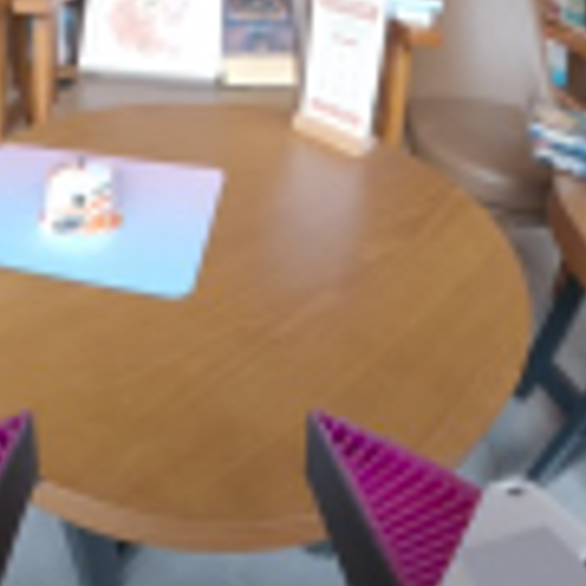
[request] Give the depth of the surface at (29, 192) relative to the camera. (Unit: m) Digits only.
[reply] 0.508
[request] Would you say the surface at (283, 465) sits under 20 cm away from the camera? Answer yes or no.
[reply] no
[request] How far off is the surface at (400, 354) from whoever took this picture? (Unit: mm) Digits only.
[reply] 424
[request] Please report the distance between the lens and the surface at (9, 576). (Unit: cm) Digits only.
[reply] 66.9
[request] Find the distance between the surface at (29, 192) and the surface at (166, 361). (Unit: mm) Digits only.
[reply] 255
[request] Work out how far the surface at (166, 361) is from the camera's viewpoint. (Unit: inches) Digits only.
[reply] 15.1
